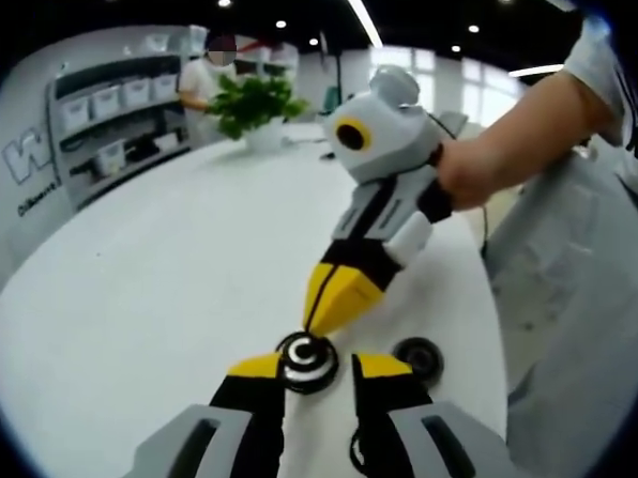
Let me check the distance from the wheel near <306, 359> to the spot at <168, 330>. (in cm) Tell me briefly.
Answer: From the wheel near <306, 359> to the spot at <168, 330> it is 13.5 cm.
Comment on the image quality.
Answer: The image is rather soft and blurry, with wide-angle distortion and dark corners.
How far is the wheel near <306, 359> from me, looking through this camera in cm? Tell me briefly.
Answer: In camera coordinates, the wheel near <306, 359> has a depth of 13.3 cm.
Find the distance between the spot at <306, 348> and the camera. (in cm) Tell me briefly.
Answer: The depth of the spot at <306, 348> is 14.0 cm.
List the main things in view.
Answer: Grippers, small round objects, white table, green plant, shelves with bins, people
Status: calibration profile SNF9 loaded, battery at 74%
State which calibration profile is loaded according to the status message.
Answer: SNF9
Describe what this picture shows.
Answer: A person holds a grey gripper with black and yellow fingers over a small round black-and-white object on a white table, with another gripper's fingers in the foreground and a plant and shelves behind.
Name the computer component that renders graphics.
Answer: The GPU, or graphics processing unit
